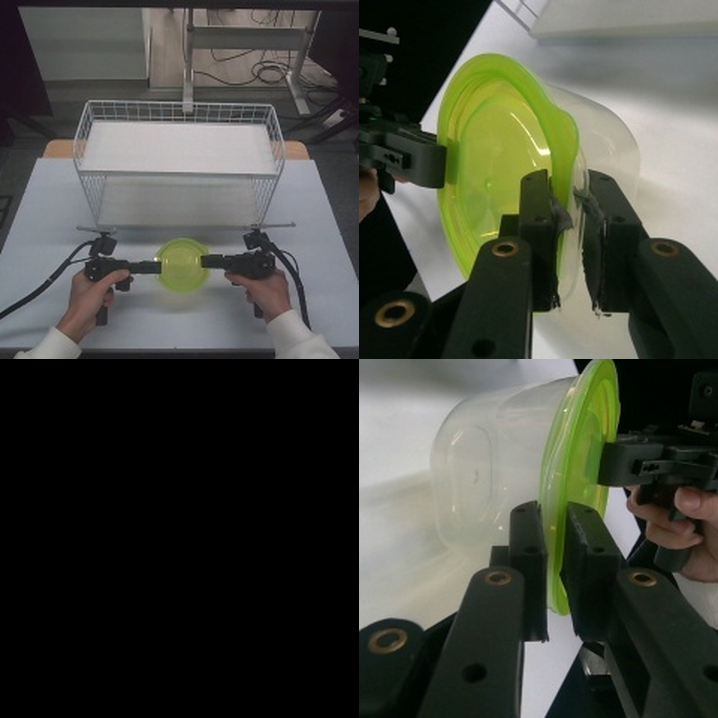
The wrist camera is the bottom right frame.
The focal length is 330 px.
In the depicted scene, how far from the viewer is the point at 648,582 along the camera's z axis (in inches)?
2.99

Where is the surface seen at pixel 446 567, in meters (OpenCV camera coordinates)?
(-0.051, 0.016, 0.179)

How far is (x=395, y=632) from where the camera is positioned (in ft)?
0.199

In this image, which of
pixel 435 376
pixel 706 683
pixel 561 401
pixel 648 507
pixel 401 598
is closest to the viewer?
pixel 706 683

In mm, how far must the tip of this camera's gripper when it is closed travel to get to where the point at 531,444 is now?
41

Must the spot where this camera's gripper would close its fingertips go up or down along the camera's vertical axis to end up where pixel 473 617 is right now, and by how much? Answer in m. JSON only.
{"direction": "down", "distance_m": 0.020}

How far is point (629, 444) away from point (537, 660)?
0.152 meters

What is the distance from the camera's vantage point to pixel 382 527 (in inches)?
5.99

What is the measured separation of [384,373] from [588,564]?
0.551ft

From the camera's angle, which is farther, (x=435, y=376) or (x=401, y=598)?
(x=435, y=376)

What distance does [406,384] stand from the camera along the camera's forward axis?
0.188m

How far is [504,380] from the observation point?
0.292 metres

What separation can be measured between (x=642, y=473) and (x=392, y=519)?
0.446 ft

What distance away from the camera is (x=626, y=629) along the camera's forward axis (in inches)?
2.96

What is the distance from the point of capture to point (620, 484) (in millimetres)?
189

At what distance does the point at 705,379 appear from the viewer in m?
0.212

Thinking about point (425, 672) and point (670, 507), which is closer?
point (425, 672)

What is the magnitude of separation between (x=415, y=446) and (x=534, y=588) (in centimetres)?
13.8

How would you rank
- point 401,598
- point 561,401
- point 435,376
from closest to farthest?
point 561,401 → point 401,598 → point 435,376

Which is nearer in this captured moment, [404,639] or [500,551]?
[404,639]

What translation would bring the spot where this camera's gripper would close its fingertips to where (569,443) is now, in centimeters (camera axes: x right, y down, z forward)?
(0.9, -2.8, 0.3)

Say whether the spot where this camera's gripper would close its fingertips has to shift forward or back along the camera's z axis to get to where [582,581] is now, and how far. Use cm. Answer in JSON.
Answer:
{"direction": "back", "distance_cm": 2.4}

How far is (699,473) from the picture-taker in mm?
185

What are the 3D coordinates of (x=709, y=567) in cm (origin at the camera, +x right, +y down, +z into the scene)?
(14.4, 2.5, 27.7)

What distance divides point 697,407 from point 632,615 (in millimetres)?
210

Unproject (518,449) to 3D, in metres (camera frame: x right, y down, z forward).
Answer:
(-0.009, -0.037, 0.137)

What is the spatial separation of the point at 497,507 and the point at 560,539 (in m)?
0.047
